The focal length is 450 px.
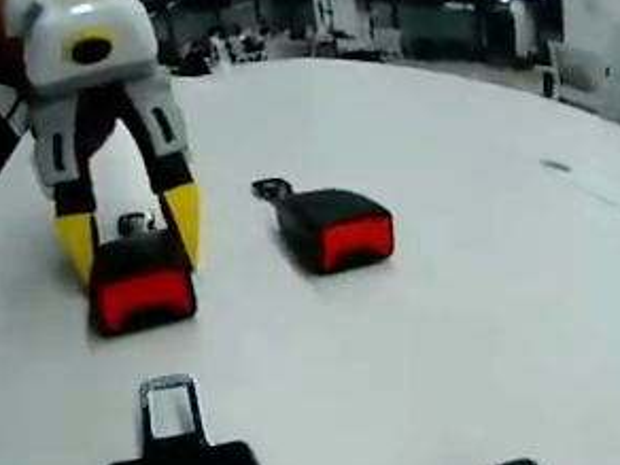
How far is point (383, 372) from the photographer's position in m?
0.175

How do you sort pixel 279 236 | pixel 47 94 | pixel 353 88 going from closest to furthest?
pixel 47 94, pixel 279 236, pixel 353 88

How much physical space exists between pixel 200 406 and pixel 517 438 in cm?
12.3

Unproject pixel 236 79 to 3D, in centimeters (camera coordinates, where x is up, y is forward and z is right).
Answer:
(43.3, 120.4, -17.9)

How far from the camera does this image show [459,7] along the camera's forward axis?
17.625 feet

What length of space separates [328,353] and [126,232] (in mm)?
183

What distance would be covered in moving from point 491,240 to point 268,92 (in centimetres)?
70.4

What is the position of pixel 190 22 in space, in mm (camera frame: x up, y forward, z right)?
(3013, 5674, -1431)

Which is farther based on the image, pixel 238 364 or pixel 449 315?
pixel 449 315

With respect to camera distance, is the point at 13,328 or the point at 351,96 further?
the point at 351,96

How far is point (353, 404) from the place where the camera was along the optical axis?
159 mm

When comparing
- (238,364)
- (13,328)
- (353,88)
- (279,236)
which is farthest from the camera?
(353,88)

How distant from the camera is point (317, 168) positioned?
0.410m

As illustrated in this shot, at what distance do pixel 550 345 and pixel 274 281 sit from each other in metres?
0.147

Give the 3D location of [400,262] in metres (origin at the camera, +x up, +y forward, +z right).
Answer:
(-0.015, 0.256, 0.052)

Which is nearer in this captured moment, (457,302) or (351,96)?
(457,302)

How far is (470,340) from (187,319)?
0.442 ft

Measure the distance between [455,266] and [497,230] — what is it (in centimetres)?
7.0

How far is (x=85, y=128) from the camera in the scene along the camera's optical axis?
0.846 feet

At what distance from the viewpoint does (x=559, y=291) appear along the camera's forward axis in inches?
9.05

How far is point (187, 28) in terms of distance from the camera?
568.1 centimetres

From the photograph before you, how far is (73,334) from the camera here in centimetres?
19.7

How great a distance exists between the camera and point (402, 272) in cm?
24.5
